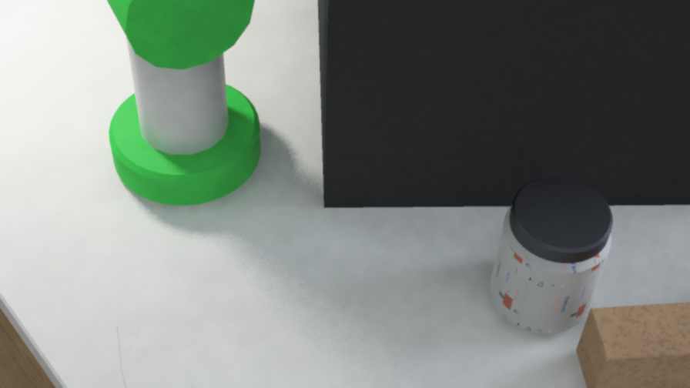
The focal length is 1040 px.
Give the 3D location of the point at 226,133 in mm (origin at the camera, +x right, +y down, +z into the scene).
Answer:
(-94, -48, 829)

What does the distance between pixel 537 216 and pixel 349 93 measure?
0.157 meters

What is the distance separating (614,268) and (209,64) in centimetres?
34.0

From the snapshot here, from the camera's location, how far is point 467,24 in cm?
69.3

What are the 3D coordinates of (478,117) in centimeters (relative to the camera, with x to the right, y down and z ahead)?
(9.7, -5.6, 75.8)

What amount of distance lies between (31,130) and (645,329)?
1.695 ft

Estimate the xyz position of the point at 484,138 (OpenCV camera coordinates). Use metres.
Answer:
(0.104, -0.041, 0.774)

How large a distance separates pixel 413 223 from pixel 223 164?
15.5 centimetres

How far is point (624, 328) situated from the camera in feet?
2.274

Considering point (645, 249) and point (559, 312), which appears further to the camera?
point (645, 249)

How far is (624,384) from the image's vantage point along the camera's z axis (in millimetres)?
702

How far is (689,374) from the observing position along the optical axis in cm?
70.1

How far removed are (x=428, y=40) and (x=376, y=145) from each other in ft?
0.342

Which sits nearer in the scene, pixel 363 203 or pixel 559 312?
pixel 559 312

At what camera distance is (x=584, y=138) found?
778 mm

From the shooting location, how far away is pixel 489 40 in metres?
0.704

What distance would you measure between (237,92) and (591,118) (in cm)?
28.8

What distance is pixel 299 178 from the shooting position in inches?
33.30

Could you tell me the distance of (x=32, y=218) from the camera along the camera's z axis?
31.88 inches

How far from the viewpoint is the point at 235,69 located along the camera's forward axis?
933mm
